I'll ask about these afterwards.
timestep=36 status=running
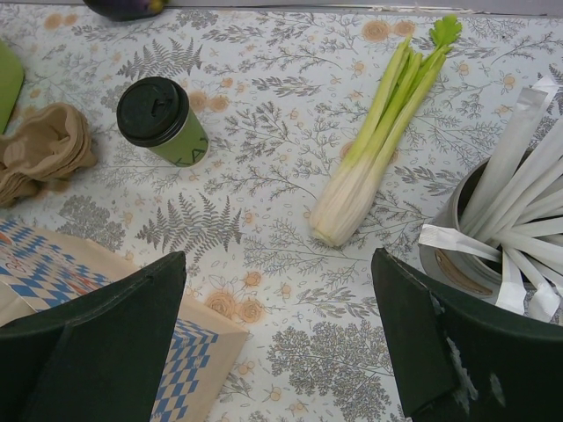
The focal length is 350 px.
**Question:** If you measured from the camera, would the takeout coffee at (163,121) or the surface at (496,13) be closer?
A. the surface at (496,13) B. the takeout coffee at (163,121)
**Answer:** B

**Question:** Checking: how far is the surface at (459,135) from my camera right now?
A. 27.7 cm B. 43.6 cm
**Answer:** B

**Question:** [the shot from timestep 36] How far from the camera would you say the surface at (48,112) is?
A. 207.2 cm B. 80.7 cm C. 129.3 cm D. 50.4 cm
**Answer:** D

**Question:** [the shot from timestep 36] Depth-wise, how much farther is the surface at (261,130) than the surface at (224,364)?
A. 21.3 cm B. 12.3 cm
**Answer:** B

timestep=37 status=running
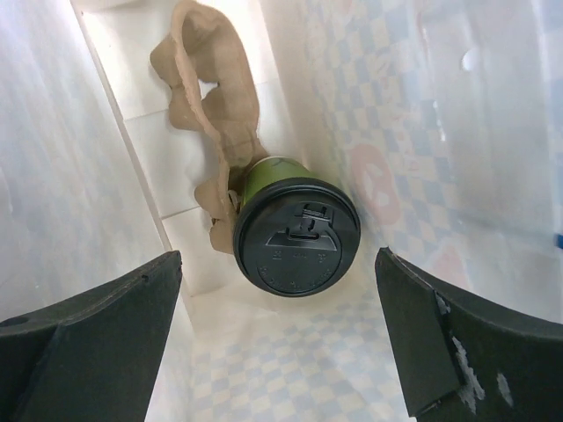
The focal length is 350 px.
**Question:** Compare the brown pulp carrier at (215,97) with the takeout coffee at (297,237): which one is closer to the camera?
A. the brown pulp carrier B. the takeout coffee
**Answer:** B

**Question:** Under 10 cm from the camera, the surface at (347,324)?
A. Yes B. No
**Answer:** B

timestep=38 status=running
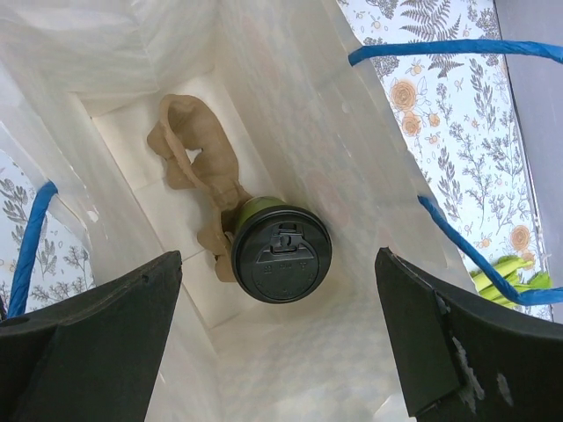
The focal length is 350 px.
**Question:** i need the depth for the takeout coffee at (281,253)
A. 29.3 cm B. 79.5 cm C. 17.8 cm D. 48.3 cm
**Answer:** A

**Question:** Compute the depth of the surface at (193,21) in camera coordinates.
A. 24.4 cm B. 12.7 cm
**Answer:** A

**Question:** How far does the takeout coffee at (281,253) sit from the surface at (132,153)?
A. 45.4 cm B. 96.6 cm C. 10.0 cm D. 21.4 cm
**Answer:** D

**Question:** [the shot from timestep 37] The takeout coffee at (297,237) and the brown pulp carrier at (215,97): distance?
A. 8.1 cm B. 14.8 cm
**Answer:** B

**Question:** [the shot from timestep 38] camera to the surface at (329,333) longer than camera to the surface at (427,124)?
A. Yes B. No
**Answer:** B

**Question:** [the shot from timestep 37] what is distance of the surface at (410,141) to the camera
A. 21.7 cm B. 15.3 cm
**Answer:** B

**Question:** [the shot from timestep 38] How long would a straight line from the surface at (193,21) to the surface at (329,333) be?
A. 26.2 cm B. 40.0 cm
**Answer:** A

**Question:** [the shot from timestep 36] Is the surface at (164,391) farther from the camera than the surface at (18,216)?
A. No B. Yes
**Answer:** A

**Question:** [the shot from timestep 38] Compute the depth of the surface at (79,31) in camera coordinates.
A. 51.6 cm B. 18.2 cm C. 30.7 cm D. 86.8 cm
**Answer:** B

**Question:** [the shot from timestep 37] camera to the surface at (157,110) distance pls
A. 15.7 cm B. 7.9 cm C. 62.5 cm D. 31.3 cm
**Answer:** D

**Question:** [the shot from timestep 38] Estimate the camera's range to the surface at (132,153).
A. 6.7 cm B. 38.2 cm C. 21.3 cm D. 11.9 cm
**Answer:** B

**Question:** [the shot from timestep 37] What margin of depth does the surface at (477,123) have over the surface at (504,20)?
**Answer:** 2.2 cm

